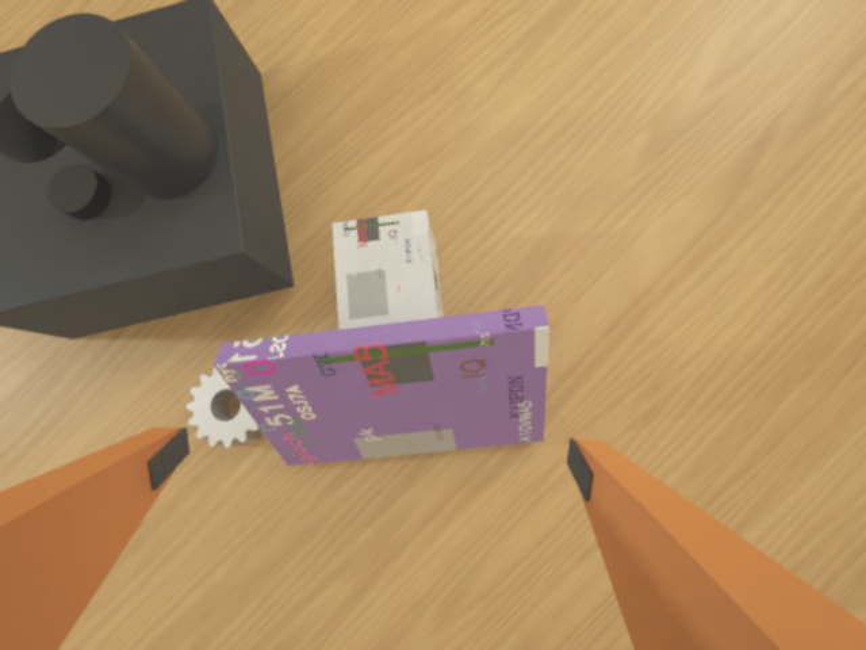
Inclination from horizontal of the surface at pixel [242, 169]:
90°
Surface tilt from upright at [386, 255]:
90°
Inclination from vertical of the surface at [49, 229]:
90°
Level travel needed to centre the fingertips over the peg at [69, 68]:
16.9 centimeters
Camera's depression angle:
78°
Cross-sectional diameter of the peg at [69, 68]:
4.5 centimeters
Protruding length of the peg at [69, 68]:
5.5 centimeters
